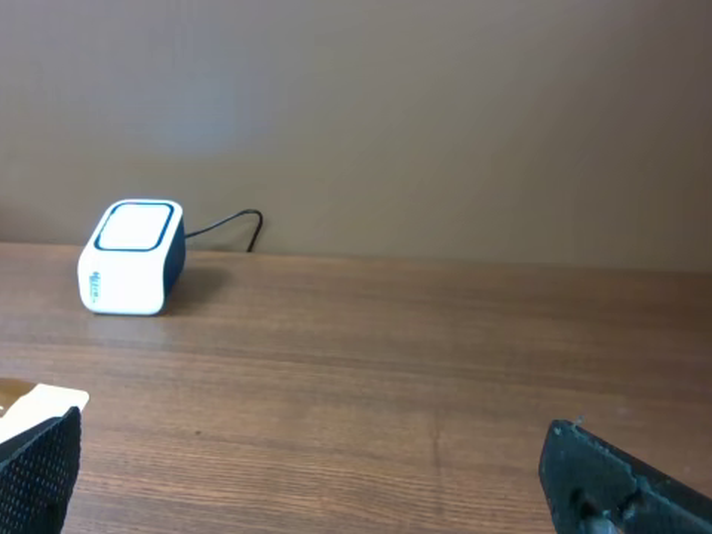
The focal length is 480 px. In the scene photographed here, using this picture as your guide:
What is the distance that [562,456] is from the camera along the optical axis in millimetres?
91

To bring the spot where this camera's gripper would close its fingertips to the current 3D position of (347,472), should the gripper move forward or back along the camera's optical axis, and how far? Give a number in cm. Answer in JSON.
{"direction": "forward", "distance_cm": 22.3}

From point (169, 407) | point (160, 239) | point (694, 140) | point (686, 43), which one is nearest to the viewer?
point (169, 407)

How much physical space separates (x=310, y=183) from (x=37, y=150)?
0.355 metres

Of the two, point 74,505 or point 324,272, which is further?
point 324,272

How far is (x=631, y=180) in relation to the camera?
23.19 inches

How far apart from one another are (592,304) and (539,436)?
236 millimetres

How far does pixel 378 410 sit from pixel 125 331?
25.6 cm

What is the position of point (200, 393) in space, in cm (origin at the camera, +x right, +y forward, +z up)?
(-12.5, 37.6, -10.2)

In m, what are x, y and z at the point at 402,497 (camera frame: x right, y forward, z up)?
(0.028, 0.303, -0.144)

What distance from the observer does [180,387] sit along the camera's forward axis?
1.245 feet

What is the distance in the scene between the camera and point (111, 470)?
30.1 cm

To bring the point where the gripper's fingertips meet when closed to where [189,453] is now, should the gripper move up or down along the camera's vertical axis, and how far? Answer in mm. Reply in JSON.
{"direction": "down", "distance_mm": 94}

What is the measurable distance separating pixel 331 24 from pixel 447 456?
0.440 m

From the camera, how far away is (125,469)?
0.996ft

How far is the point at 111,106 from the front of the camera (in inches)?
21.87

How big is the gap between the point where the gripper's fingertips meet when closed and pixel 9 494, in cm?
5.1

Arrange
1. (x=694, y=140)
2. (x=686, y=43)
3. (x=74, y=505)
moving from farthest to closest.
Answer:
(x=694, y=140) > (x=686, y=43) > (x=74, y=505)

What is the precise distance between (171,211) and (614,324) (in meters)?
0.479

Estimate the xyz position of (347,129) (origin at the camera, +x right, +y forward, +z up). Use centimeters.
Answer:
(-1.1, 56.6, 16.1)

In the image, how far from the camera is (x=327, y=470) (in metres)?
0.317

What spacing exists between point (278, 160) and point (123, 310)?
251 millimetres

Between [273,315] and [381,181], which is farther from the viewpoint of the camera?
[381,181]

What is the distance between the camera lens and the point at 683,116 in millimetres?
557

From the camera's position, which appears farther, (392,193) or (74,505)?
(392,193)

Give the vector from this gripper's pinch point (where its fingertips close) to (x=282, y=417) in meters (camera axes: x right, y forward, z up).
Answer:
(-0.046, 0.264, -0.079)

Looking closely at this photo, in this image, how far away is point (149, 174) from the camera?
59.2 centimetres
